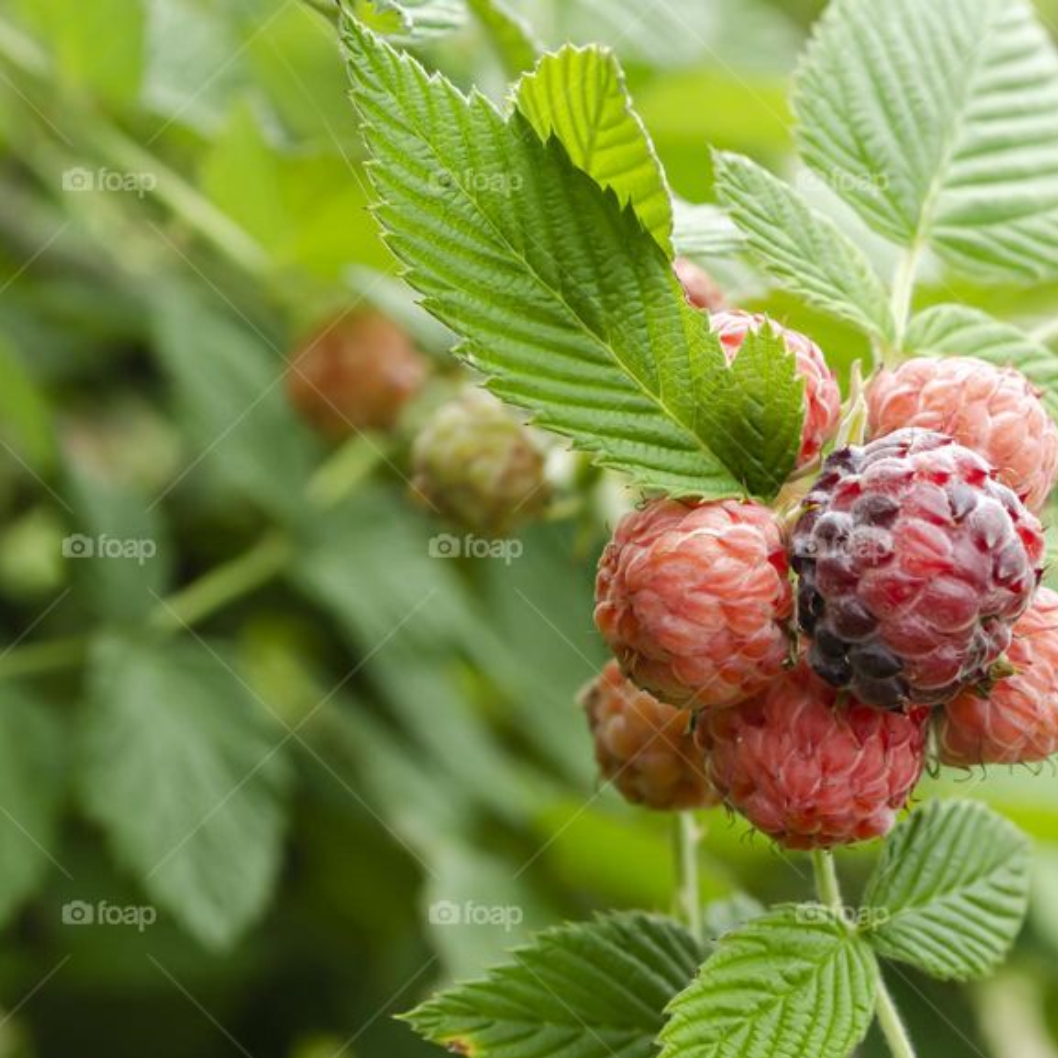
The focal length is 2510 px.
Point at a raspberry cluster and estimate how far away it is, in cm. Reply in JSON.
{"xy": [842, 611], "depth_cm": 12.2}
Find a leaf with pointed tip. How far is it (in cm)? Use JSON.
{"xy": [563, 292], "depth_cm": 12.6}
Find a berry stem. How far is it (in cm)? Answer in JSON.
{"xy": [688, 870], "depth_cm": 15.1}
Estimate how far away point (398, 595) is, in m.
0.222
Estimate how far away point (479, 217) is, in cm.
12.4
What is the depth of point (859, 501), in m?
0.123
